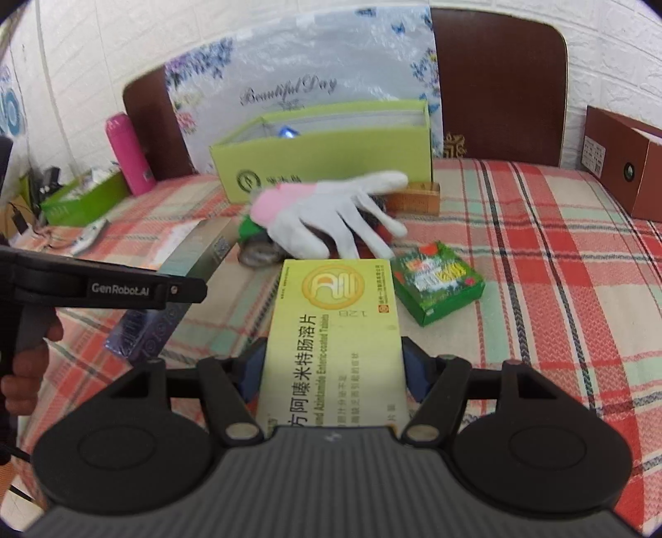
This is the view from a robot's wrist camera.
I need to know: is the spot at pixel (197, 172) over 100 centimetres from the camera? (Y/N)
N
Checking: how far is the spot at pixel (200, 141) from my camera right now? Answer in centimeters.
about 53.4 centimetres
Tell me the depth offset from the spot at pixel (583, 299) to the spot at pixel (464, 82). Answer in centimeters.
about 16.1 centimetres
the camera and the spot at pixel (182, 195) more than 20 centimetres apart? (Y/N)
Y
Please compute the straight-line distance between the spot at pixel (200, 141) and the spot at pixel (464, 82). Answer in centimeters.
about 48.7 centimetres
What's farther from the viewpoint: the spot at pixel (514, 426) or the spot at pixel (536, 292)?
the spot at pixel (536, 292)
Estimate the distance that separates the spot at pixel (514, 426) and the spot at pixel (583, 299). Answer in centimeters.
about 23.3 centimetres
